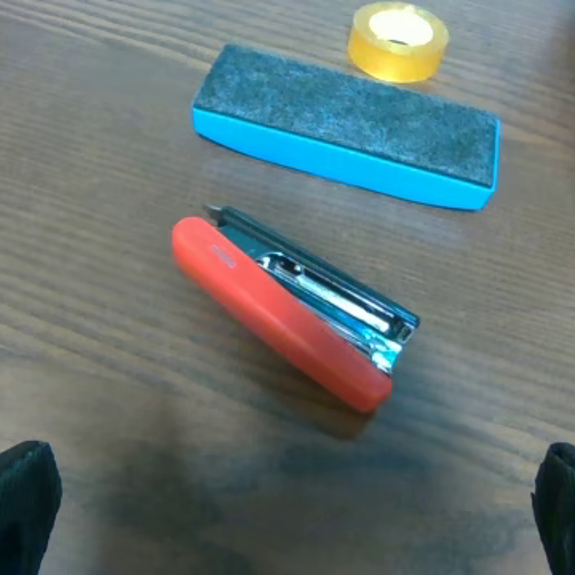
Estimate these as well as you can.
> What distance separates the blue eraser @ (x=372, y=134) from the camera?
Its depth is about 24cm.
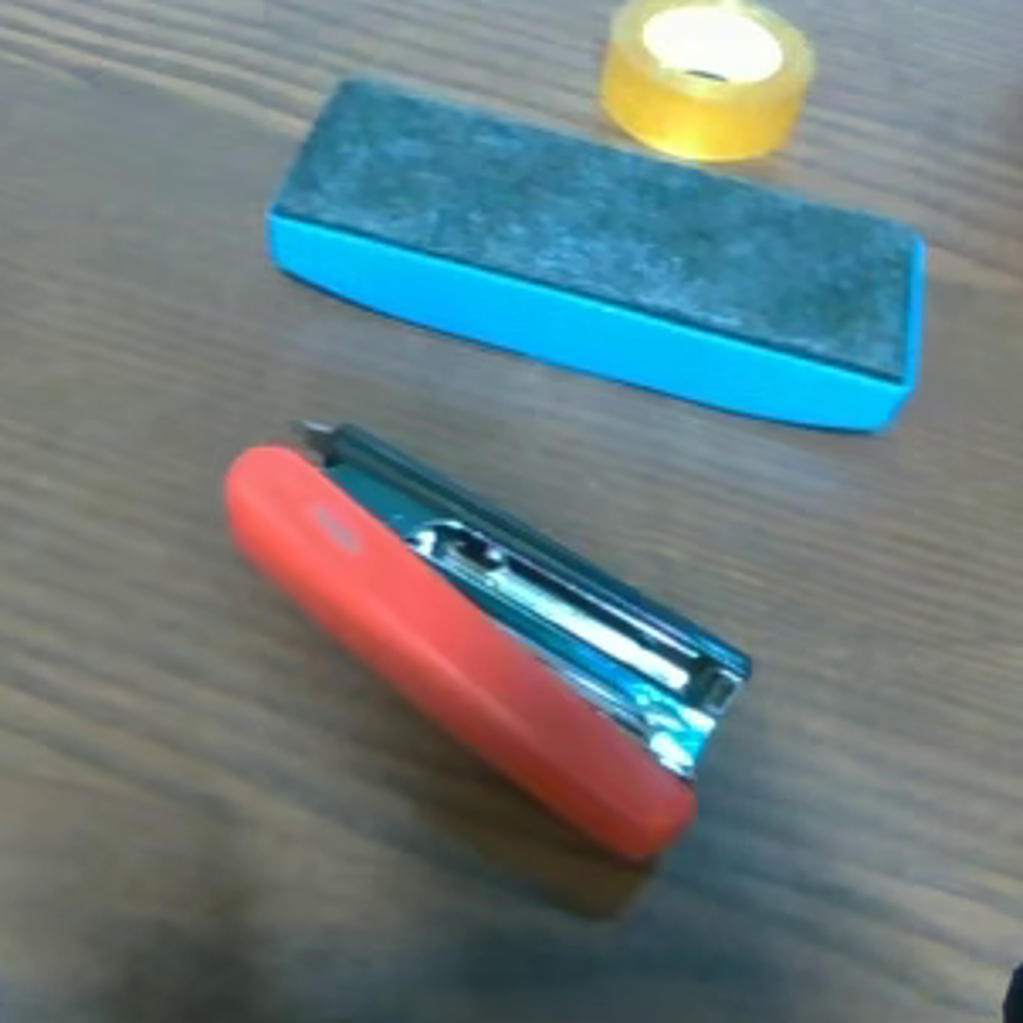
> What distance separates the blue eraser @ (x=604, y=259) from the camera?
Its depth is about 24cm.
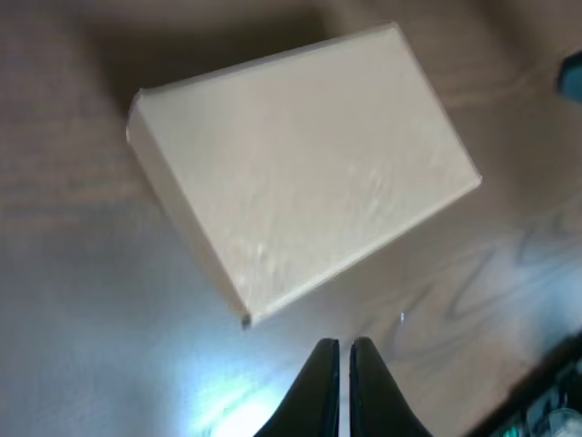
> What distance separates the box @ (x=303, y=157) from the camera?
Its depth is about 26cm.
